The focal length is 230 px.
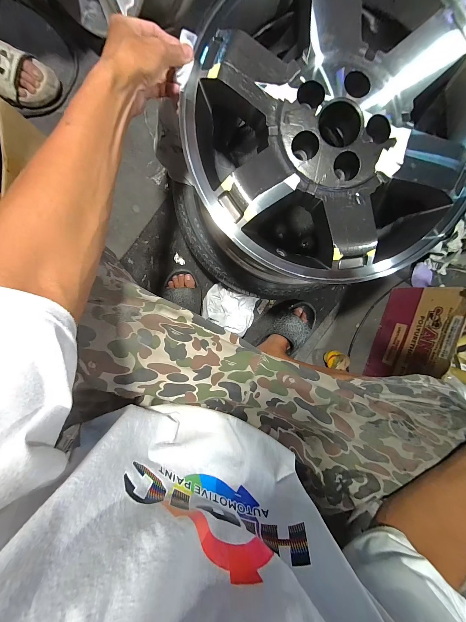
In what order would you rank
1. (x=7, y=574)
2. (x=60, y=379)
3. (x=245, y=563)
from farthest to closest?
(x=245, y=563)
(x=60, y=379)
(x=7, y=574)

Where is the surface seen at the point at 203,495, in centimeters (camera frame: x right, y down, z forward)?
(-3.6, 22.3, 27.9)

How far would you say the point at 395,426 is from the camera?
315mm

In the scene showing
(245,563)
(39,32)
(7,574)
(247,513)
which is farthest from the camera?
(39,32)

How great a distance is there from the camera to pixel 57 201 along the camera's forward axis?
0.650 ft

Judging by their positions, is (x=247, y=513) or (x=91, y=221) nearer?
(x=91, y=221)

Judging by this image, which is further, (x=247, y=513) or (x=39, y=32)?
(x=39, y=32)

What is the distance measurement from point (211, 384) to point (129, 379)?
0.120 m

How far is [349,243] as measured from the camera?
344 mm

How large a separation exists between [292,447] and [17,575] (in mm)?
336

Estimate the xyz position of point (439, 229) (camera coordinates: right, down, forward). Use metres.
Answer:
(0.323, -0.127, 0.360)

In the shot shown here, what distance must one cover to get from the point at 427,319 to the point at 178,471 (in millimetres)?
663

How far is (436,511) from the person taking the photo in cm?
26.3

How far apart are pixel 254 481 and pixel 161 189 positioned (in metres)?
0.715

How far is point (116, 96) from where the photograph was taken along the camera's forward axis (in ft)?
0.802

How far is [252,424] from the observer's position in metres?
0.388

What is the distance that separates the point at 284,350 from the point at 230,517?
41.1 centimetres

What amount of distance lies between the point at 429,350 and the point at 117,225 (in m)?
0.879

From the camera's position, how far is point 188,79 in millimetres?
317

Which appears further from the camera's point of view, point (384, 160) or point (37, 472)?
point (384, 160)

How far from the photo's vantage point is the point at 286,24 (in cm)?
36.1

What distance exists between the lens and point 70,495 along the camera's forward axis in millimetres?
154

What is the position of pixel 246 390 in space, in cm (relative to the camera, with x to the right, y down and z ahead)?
(2.2, 12.4, 36.0)
